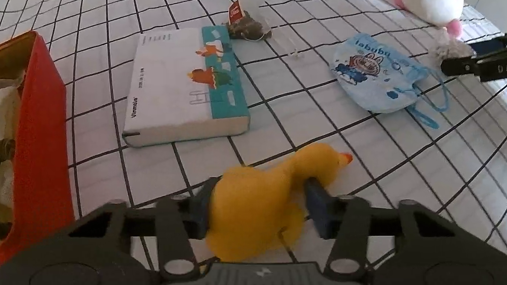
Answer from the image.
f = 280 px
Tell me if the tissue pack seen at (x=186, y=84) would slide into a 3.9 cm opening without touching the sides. No
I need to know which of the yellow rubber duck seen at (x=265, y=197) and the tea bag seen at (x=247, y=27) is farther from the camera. The tea bag
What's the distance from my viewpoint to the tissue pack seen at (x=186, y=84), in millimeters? About 194 mm
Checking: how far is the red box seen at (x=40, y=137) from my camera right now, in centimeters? About 13.1 cm
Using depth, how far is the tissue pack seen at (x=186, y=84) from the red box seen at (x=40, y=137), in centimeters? About 10.9 cm
